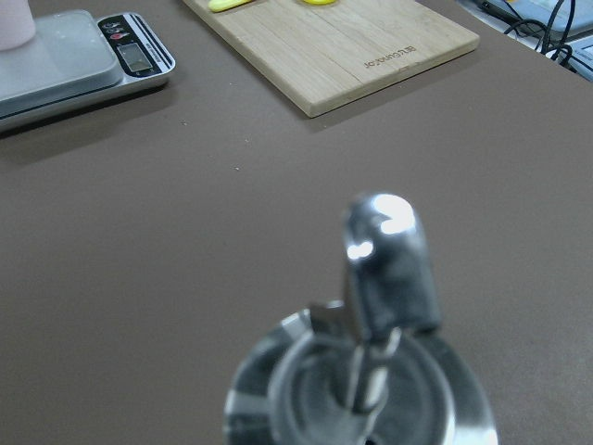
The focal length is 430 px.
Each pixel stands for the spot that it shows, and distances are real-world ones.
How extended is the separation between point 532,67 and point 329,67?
0.766 ft

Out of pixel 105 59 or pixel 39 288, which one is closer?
pixel 39 288

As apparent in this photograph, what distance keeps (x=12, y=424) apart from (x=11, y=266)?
11.5 centimetres

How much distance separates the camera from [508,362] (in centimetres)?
26.8

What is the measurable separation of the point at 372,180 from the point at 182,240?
16.5 centimetres

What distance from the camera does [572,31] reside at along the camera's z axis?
692 millimetres

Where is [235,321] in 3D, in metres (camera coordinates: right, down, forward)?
(-0.041, 0.066, 0.283)

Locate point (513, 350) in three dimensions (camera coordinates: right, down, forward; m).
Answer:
(0.138, 0.083, 0.273)

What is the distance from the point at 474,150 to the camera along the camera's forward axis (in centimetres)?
39.2

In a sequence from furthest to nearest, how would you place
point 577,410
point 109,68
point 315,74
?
point 315,74, point 109,68, point 577,410

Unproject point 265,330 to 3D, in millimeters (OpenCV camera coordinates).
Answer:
(-21, 71, 279)

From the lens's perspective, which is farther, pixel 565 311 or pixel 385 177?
pixel 385 177

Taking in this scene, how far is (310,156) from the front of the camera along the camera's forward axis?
0.385 m

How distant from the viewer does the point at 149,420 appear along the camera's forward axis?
9.60 inches

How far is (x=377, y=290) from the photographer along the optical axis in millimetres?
154

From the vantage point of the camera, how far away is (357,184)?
0.363 metres

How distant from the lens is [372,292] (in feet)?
0.505

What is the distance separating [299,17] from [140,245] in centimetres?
34.7

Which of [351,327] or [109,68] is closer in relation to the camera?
[351,327]

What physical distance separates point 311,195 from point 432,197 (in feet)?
0.328

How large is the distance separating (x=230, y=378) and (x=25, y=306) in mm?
150

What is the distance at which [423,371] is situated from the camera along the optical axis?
19.7cm

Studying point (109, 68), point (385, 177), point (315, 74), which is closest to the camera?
point (385, 177)
